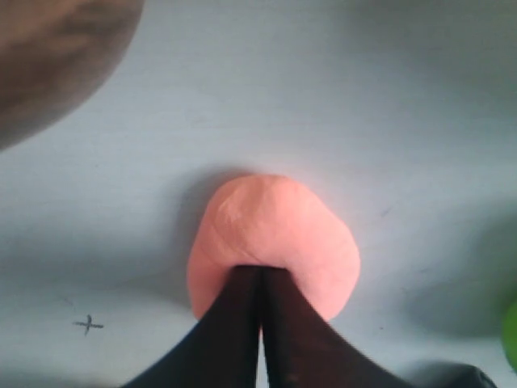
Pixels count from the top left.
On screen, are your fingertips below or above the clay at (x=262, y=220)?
Below
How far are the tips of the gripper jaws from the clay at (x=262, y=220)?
About 2.5 cm
